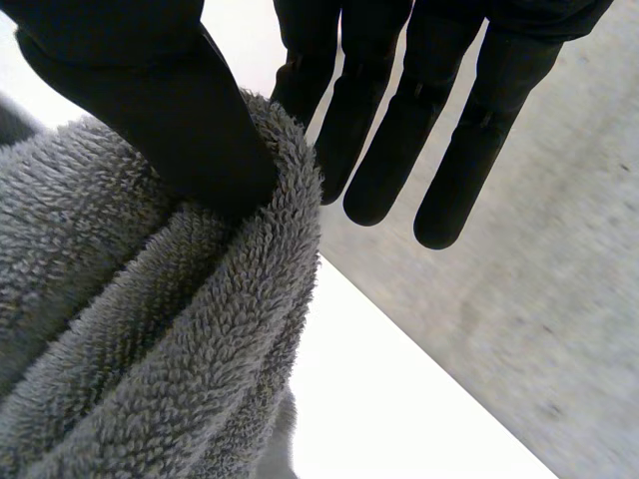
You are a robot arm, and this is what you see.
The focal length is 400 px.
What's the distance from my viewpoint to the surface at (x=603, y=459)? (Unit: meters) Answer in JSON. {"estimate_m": 0.550}
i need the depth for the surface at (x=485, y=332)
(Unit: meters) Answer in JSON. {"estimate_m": 0.665}
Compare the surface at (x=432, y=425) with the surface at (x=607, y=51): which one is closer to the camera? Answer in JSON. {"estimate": "surface at (x=432, y=425)"}
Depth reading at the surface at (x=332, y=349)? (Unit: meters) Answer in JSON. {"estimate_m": 0.553}
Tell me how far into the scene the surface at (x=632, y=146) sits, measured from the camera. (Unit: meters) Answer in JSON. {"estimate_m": 0.567}
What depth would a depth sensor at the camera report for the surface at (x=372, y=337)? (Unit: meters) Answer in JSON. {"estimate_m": 0.657}
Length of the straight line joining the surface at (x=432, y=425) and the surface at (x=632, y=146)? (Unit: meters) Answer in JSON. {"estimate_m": 0.492}
